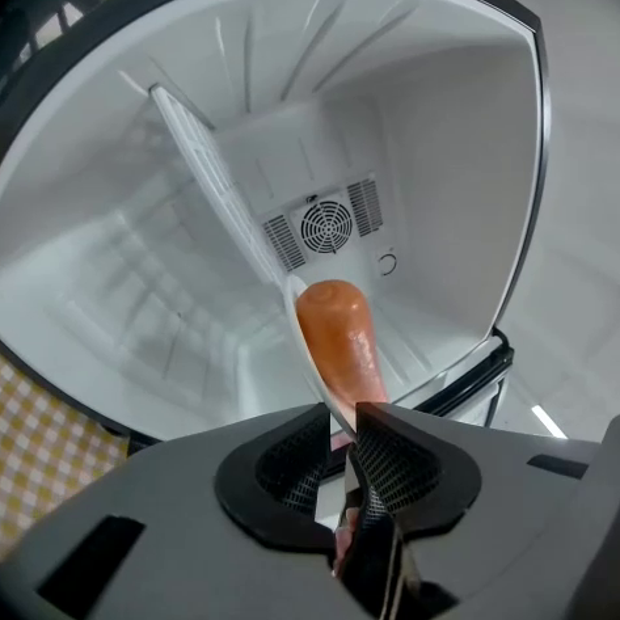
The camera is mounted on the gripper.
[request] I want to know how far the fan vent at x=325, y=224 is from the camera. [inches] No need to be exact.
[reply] 11 inches
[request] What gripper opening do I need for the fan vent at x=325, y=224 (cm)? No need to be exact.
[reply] 8 centimeters
